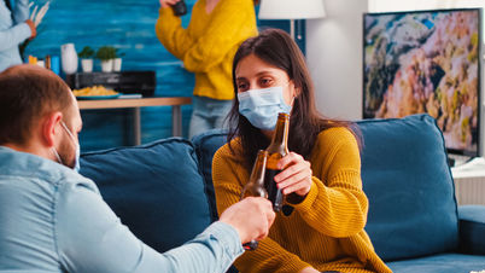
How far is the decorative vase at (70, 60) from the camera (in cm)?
580.5
